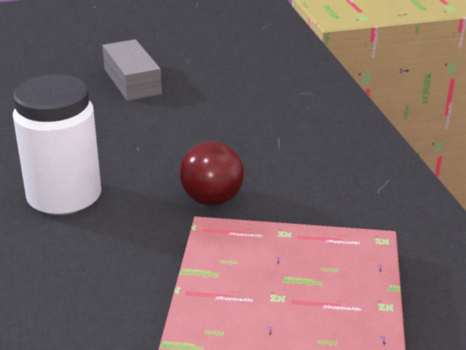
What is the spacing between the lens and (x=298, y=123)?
86.1 cm

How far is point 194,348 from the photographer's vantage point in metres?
0.555

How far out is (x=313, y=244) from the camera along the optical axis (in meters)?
0.651

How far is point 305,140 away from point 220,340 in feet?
1.045

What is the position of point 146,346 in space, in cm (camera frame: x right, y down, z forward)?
(-6.2, 12.3, 58.8)

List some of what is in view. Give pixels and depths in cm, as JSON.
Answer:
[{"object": "ball", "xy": [212, 173], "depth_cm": 69.8}, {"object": "block", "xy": [132, 69], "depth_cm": 89.7}]

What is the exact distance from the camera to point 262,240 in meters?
0.656

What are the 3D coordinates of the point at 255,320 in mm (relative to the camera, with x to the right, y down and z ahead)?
(16, 102, 578)

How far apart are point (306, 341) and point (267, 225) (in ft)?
0.441

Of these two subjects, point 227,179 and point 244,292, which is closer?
point 244,292

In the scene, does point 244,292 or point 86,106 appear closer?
point 244,292

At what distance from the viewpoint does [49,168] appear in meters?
0.689

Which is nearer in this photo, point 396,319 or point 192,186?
point 396,319

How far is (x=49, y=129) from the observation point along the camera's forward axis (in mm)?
669

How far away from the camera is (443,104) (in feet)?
5.902

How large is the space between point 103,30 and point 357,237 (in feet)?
1.768

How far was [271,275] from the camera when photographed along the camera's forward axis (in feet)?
2.033

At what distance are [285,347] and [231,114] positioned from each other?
0.371 m
